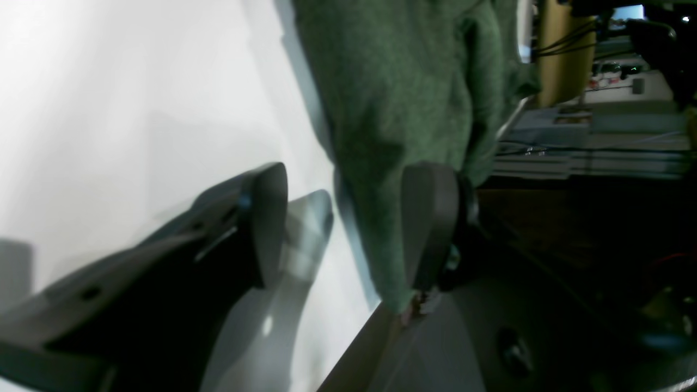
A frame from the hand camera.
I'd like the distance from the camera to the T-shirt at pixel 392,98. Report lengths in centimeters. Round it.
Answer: 12 cm
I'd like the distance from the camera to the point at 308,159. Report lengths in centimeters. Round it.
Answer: 13 cm
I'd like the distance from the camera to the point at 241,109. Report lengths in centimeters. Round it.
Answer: 10 cm
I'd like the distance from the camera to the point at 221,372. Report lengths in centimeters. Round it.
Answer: 10 cm
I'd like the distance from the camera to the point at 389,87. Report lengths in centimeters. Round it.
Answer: 12 cm
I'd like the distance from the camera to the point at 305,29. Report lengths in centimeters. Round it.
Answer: 11 cm
